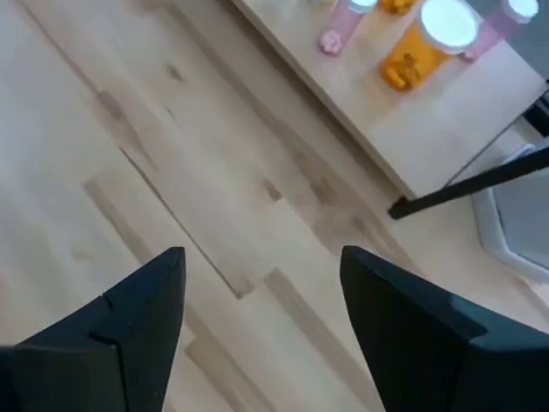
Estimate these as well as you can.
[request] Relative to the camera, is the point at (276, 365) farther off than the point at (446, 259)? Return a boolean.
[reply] False
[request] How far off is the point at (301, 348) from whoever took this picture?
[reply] 31.0 centimeters
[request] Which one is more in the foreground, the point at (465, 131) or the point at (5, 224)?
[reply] The point at (5, 224)
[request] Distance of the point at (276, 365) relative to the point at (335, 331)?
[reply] 5.6 centimeters
